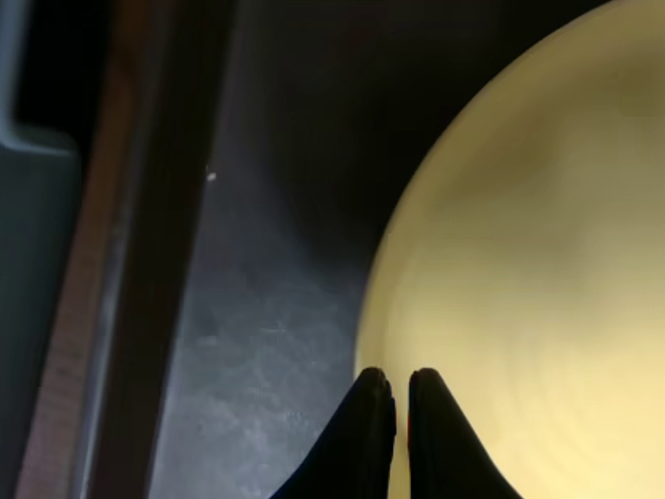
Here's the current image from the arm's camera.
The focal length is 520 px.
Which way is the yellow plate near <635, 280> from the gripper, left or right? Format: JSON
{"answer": "right"}
